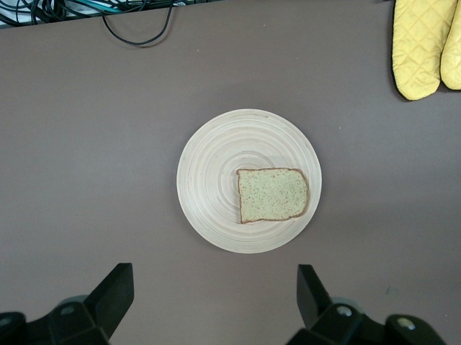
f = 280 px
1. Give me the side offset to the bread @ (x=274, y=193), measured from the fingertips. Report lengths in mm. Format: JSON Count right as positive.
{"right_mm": 97}
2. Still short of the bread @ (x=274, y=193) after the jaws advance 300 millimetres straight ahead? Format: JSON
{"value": true}
